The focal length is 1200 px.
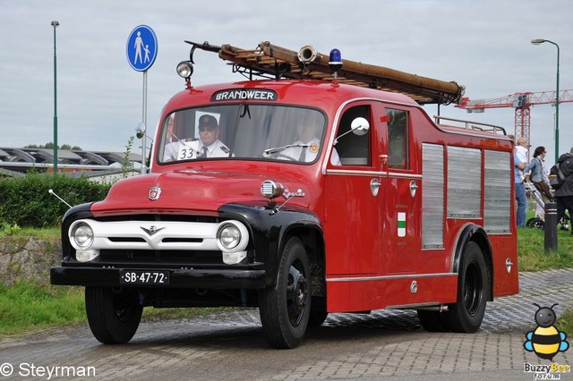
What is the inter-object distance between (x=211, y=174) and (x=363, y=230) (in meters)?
1.61

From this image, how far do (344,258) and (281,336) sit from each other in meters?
1.35

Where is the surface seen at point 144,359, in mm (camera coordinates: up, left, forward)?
(-1333, 1120, 9445)

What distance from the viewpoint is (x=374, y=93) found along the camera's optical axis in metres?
12.0

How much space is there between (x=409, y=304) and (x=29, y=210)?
7.11 meters

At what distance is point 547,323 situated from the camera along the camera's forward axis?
9461 millimetres

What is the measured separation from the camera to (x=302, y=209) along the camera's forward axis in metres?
10.3

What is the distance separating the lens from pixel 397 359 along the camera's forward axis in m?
9.44

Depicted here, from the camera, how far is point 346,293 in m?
10.8

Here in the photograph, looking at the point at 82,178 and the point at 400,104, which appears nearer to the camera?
the point at 400,104

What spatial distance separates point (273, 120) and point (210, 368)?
121 inches

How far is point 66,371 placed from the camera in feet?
28.9

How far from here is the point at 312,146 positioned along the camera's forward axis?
36.1ft

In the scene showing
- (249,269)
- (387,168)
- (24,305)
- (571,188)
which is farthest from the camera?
(571,188)

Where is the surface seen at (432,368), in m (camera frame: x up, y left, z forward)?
(-1.33, -1.09, 8.95)

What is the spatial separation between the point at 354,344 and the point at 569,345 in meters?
1.91

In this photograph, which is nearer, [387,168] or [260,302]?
[260,302]

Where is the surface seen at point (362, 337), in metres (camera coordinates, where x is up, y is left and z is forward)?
(-1.45, -0.74, 11.74)

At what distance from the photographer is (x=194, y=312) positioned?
48.8ft

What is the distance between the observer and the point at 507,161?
14.6 metres

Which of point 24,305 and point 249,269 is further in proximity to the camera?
point 24,305

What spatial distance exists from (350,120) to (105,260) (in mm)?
2905

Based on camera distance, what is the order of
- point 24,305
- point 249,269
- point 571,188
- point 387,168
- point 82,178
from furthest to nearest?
point 571,188 > point 82,178 > point 24,305 > point 387,168 > point 249,269
